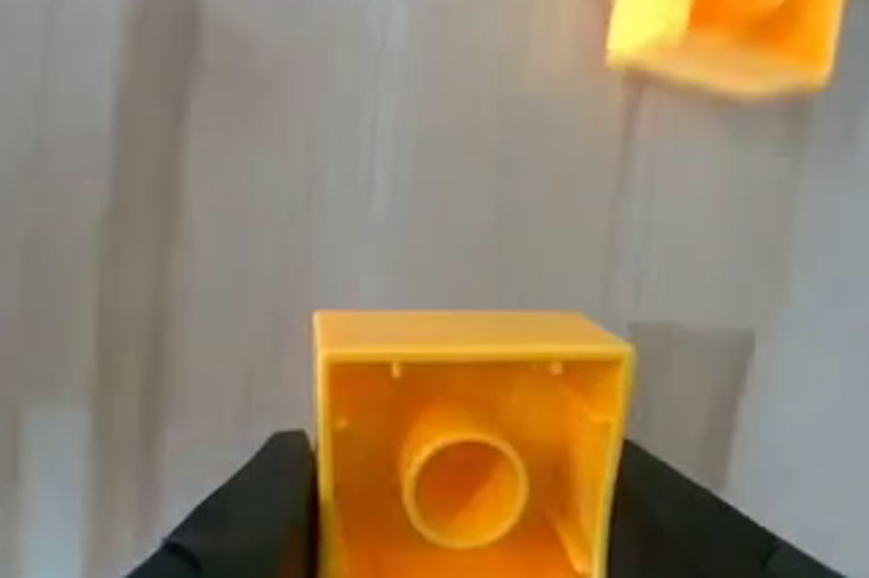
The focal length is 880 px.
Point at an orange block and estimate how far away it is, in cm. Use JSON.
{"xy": [468, 400], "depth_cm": 9.1}
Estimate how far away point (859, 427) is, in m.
0.185
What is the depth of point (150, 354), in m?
0.133
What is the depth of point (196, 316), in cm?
13.5
